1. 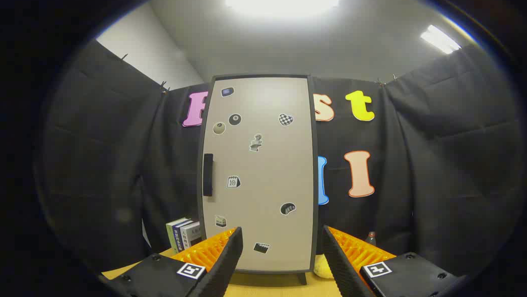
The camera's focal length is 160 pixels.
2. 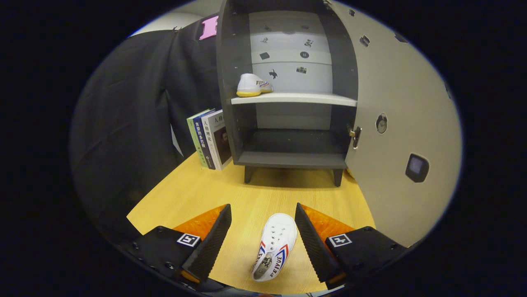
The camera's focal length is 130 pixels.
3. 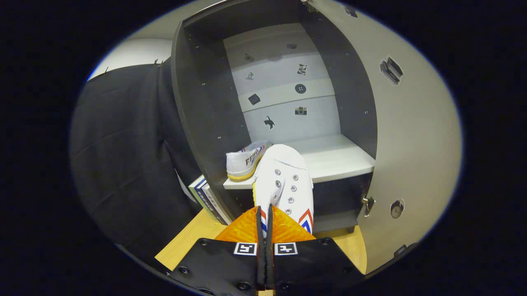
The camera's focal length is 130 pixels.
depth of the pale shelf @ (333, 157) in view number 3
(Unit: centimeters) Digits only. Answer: 29.9
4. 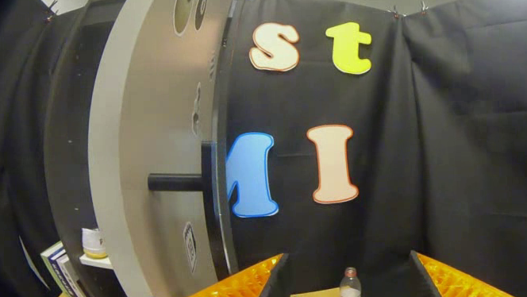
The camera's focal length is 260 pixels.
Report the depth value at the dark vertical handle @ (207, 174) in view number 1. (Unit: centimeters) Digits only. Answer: 49.8
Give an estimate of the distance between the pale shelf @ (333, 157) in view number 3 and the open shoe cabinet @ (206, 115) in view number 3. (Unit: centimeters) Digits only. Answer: 32.2
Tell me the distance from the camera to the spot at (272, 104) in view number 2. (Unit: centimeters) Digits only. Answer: 30.6
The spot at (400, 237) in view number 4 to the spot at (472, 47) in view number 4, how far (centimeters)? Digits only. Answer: 90.7
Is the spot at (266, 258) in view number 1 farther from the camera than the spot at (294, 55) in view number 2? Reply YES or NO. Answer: YES
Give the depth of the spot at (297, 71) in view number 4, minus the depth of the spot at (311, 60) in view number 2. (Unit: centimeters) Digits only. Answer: 75.4
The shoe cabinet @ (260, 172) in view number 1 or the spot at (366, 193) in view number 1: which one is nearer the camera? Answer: shoe cabinet @ (260, 172) in view number 1
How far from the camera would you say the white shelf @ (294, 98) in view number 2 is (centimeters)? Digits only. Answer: 16.0
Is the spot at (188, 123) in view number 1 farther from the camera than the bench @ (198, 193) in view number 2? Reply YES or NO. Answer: YES
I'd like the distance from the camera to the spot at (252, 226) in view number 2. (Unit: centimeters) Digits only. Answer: 17.3
